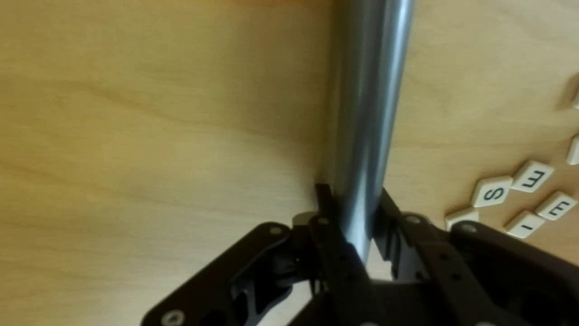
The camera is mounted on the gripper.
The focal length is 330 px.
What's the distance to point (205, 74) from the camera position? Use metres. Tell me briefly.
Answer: Point (205, 74) lies at roughly 0.131 metres from the camera.
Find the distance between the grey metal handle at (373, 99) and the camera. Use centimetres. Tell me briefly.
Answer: The grey metal handle at (373, 99) is at a depth of 11.5 centimetres.
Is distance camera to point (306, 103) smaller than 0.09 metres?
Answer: nope
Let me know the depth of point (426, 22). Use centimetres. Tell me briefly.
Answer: The estimated depth of point (426, 22) from the camera is 13.1 centimetres.
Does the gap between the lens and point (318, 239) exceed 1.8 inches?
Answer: yep
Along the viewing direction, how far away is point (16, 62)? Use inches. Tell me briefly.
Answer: In this image, the depth of point (16, 62) is roughly 4.6 inches.
